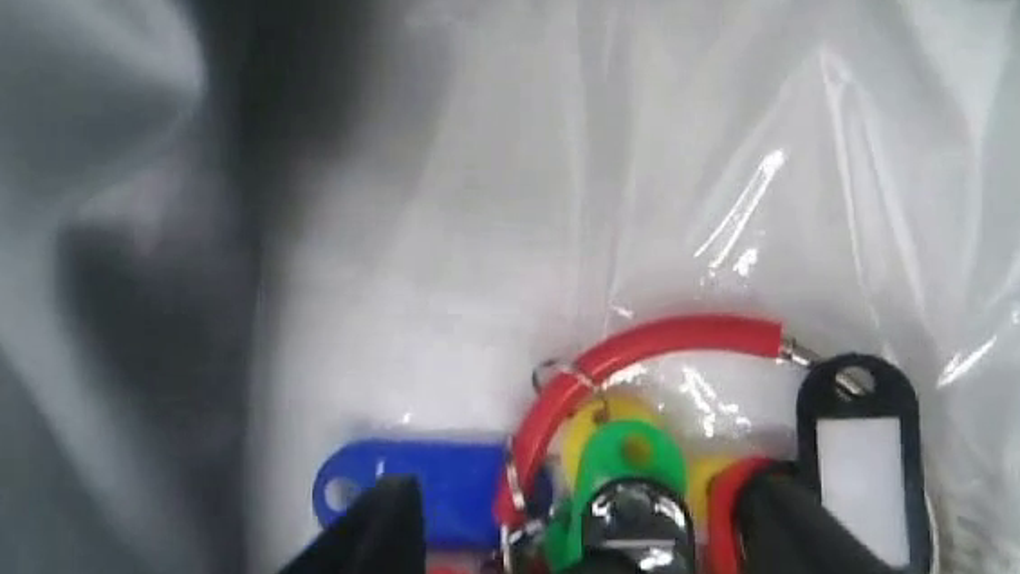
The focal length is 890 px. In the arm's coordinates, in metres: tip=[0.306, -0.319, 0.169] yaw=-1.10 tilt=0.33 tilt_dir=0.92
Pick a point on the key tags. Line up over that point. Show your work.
Key tags: at (632, 490)
Going straight down, the gripper lands at: (619, 457)
Offset right in the image ≈ 0.003 m
Offset up in the image ≈ -0.005 m
Image right, in the arm's axes = (cos(yaw), sin(yaw)) = (cos(-1.10), sin(-1.10)) = (0.454, -0.891)
Image up, in the arm's axes = (-sin(yaw), cos(yaw)) = (0.891, 0.454)
Move = offset right × image right + offset up × image up = 0.003 × (0.454, -0.891) + (-0.005) × (0.891, 0.454) = (-0.003, -0.005) m
Goal = tip + move = (0.306, -0.319) + (-0.003, -0.005) = (0.303, -0.324) m
Length of the move = √((-0.003)² + (-0.005)²) = 0.006 m
Lined up to begin with (within 0.02 m)? 0.006 < 0.02, so yes
